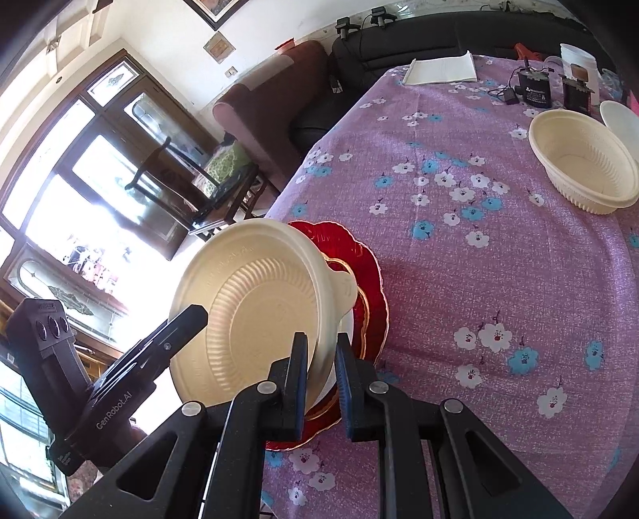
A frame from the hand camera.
- nearer the camera? the point at (445, 384) or the point at (376, 189)
- the point at (445, 384)
- nearer the camera? the point at (210, 132) or the point at (111, 250)
- the point at (111, 250)
- nearer the camera? the point at (161, 297) or the point at (368, 458)
- the point at (368, 458)
- the depth at the point at (234, 117)?
- approximately 1015 millimetres
- Let me check the distance from the point at (161, 297) to the point at (376, 189).
- approximately 2635 millimetres
- Measure the straight-line distance from the point at (234, 117) to the point at (445, 384).
- approximately 1346 millimetres
